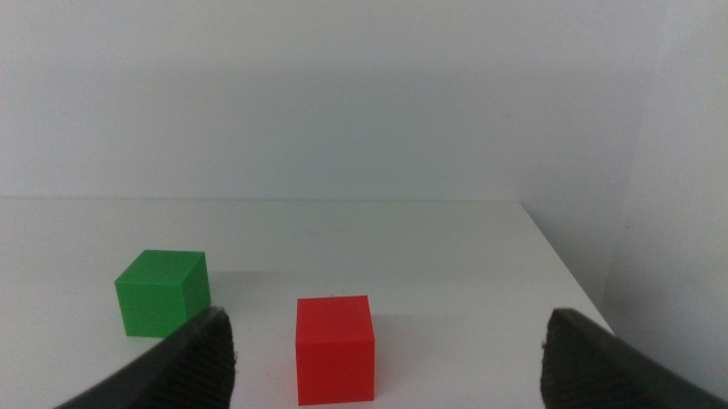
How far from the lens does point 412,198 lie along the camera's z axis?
0.660 m

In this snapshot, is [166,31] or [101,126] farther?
[101,126]

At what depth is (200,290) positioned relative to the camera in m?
0.419

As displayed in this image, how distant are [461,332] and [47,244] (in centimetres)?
43.2

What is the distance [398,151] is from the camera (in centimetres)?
63.3

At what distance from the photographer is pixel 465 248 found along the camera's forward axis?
54.2cm

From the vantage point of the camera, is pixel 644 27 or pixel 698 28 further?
pixel 644 27

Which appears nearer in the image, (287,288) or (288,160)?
(287,288)

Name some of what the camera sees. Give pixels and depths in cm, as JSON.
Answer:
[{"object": "red cube", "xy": [336, 348], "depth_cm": 31.3}, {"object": "green cube", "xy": [162, 292], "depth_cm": 38.1}]

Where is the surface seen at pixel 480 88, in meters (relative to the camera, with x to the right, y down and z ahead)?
(0.145, -0.139, 0.602)

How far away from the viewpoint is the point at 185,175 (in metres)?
0.646

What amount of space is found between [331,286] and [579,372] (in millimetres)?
377

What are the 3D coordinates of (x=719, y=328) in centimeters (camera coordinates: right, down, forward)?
(34.8, 11.7, 49.3)

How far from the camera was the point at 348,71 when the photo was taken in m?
0.592

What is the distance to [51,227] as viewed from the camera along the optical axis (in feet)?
1.897

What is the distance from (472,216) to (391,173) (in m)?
0.113

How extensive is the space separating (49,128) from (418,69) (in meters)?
0.445

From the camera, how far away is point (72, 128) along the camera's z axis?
2.037 ft
